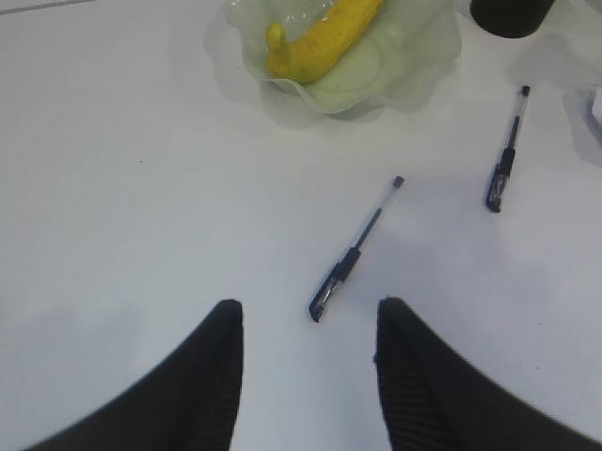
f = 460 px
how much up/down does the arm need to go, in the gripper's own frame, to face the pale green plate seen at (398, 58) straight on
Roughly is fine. Up by 47 millimeters.
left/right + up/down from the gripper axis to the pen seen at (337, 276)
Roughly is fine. Right by 25 millimeters, down by 109 millimeters.
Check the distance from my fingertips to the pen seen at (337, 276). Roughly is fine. Approx. 251 millimeters.
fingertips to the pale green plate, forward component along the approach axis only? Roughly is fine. Approx. 401 millimeters.
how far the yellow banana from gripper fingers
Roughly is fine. Approx. 340 millimeters.
